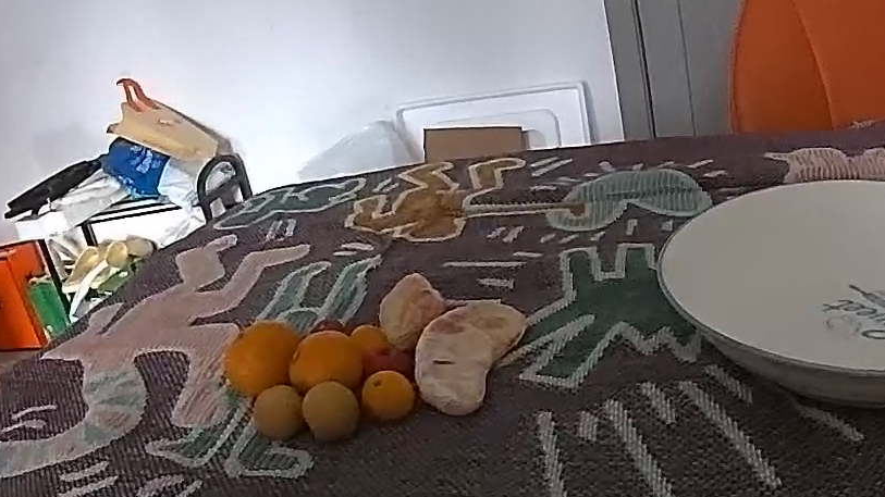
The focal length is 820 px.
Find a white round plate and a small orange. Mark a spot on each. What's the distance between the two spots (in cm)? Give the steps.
White round plate: at (852, 293), depth ≈ 37.7 cm
Small orange: at (327, 357), depth ≈ 39.1 cm
Difference across the image ≈ 27.0 cm
Depth difference = 39.1 - 37.7 = 1.4 cm
Straight-line distance = √(difference across the image² + depth difference²) = √(27.0² + 1.4²) = 27.0 cm
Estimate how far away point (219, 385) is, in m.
0.45
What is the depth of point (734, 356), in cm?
32.0
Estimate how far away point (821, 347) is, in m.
0.34
